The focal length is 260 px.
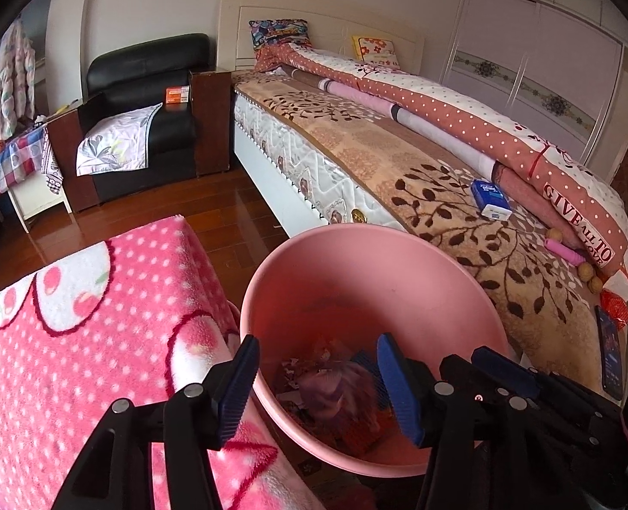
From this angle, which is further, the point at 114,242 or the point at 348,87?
the point at 348,87

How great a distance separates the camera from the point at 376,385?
318 millimetres

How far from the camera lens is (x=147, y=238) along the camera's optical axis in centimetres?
23.6

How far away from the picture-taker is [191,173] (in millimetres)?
1189

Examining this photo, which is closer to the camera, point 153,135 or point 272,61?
point 153,135

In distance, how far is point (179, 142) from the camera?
1025mm

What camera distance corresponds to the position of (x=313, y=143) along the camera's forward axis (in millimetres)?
569

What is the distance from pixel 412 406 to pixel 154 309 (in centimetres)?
20.4

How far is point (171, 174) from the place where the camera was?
111.9 centimetres

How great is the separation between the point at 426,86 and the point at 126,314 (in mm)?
748

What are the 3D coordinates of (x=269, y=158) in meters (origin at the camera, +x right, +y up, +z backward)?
(-0.150, 0.329, -0.851)

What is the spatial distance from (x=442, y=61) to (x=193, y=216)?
2827 mm

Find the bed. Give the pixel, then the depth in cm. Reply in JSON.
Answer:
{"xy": [473, 223], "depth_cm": 34.0}

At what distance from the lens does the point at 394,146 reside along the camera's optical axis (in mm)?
500

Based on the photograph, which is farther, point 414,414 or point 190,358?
point 190,358

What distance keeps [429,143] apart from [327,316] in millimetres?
490

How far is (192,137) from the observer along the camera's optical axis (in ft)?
3.441

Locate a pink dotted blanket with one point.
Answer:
[87, 325]

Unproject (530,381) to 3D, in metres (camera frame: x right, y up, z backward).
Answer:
(0.137, -0.076, -0.109)
